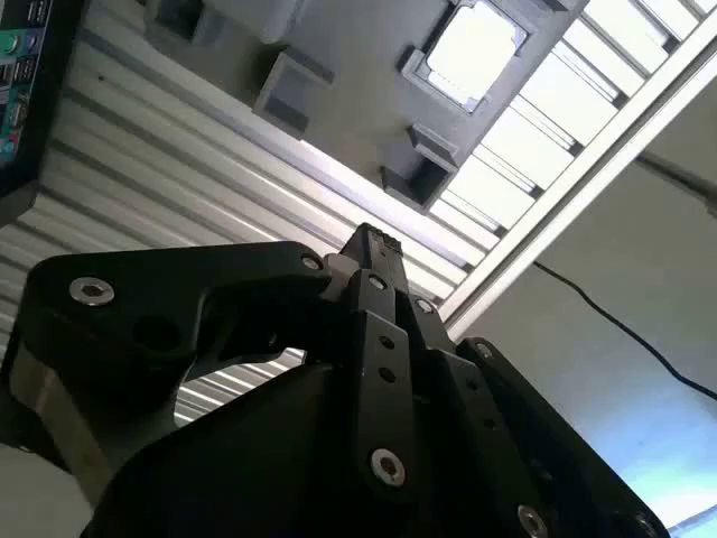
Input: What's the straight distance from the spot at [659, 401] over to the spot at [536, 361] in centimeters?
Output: 58.8
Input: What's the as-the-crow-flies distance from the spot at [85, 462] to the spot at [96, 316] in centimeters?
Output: 2.1
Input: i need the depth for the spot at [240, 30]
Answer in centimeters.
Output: 26.8
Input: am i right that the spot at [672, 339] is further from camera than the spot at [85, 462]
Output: yes
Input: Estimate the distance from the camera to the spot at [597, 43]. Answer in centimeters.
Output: 28.1
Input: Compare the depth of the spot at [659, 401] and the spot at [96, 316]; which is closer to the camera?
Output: spot at [96, 316]
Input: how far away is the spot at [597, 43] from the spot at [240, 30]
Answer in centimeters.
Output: 22.6
